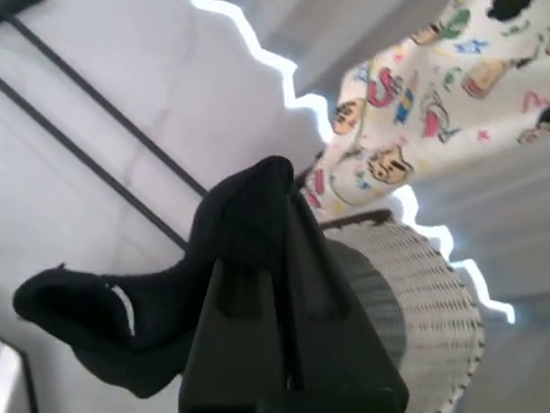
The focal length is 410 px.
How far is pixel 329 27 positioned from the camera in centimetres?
112.9

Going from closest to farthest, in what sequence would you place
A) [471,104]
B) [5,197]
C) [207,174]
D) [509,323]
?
1. [471,104]
2. [5,197]
3. [207,174]
4. [509,323]

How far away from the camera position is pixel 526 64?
0.333 metres

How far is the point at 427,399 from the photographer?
667mm

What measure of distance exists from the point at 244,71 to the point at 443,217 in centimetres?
78.0

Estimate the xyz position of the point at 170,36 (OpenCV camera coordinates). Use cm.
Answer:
(-29.1, -47.5, 111.8)

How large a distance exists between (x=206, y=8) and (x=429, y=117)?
3.325 ft

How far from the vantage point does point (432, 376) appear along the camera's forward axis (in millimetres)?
730

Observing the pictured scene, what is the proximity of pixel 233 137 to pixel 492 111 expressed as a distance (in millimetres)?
846

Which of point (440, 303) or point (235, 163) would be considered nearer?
point (440, 303)

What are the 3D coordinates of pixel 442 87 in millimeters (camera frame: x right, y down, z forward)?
(154, -111, 399)

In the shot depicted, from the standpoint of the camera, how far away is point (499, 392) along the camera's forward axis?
1241 mm

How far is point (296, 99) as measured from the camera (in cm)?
127.7

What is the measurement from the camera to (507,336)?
1354 mm

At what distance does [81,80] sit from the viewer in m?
0.942

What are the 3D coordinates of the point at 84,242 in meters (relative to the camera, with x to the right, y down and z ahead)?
(-0.406, 0.075, 0.840)

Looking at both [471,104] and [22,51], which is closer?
[471,104]

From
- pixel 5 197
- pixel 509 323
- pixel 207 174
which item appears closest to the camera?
pixel 5 197

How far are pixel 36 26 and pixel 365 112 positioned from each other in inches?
33.24

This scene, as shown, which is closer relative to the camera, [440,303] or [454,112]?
[454,112]

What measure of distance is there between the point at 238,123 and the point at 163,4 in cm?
40.2

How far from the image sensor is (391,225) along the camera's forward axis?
713 mm

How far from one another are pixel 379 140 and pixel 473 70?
0.413 feet
